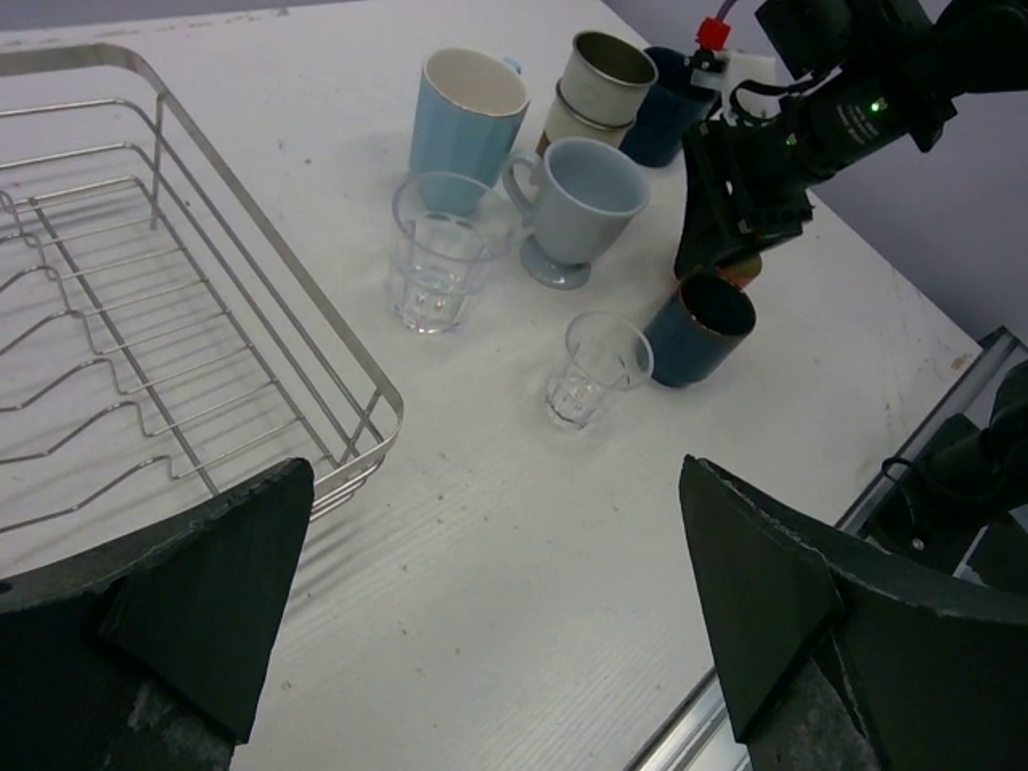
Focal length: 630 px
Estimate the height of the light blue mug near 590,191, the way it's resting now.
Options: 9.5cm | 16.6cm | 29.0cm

9.5cm

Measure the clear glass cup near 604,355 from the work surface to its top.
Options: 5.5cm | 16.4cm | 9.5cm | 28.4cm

5.5cm

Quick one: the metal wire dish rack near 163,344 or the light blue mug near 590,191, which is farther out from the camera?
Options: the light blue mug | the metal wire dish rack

the light blue mug

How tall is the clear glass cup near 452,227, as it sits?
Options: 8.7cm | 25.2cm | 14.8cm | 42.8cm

8.7cm

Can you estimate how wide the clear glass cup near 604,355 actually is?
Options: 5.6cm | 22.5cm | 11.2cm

5.6cm

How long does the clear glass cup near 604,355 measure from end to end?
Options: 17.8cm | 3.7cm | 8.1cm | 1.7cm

8.1cm

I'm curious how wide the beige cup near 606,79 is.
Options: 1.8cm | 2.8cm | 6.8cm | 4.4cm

6.8cm

